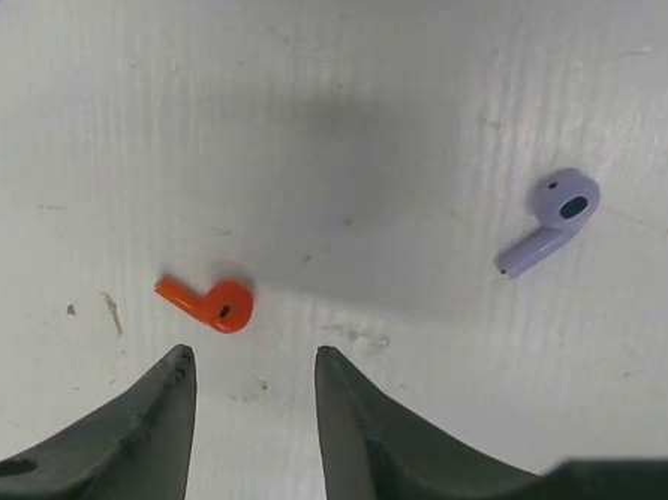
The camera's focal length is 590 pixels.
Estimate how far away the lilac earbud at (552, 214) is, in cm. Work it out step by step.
True size: about 3.2 cm
Edge pixels: (504, 275), (584, 175)
Size in the image = sqrt((584 - 504)^2 + (275 - 175)^2) = 128 px
Distance = focal length * true size / size in the image = 590 * 3.2 / 128 = 14.8 cm
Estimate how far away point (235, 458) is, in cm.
20.9
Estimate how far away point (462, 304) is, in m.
0.170
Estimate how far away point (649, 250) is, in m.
0.153
